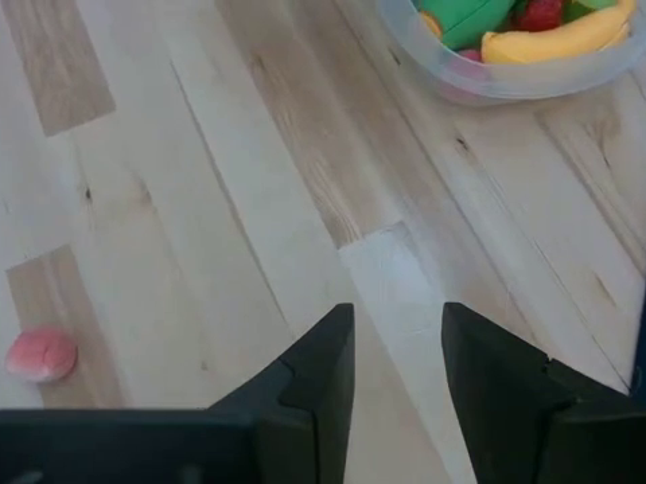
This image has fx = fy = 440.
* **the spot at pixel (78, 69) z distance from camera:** 304 millimeters
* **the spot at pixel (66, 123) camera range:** 292 millimeters
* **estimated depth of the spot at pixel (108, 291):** 258 millimeters
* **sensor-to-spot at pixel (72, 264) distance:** 264 millimeters
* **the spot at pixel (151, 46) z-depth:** 307 millimeters
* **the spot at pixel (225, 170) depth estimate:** 277 millimeters
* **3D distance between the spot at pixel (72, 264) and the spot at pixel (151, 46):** 155 millimeters
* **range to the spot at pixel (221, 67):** 299 millimeters
